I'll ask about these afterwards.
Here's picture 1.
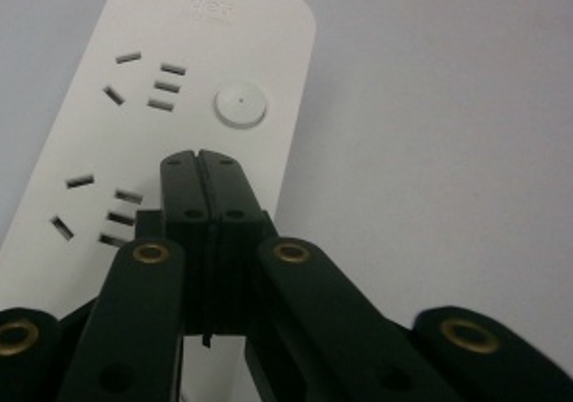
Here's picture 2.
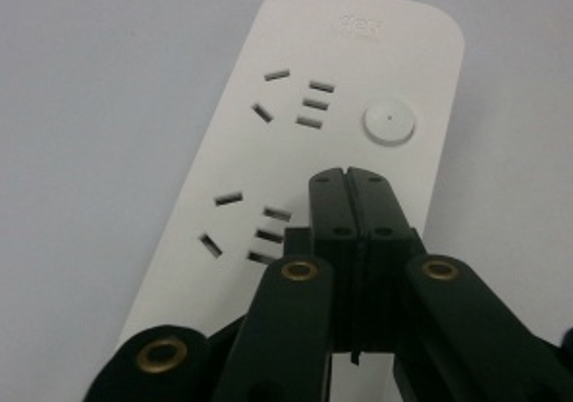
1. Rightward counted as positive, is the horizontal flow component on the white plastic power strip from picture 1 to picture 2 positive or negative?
positive
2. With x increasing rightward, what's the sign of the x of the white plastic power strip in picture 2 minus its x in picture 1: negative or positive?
positive
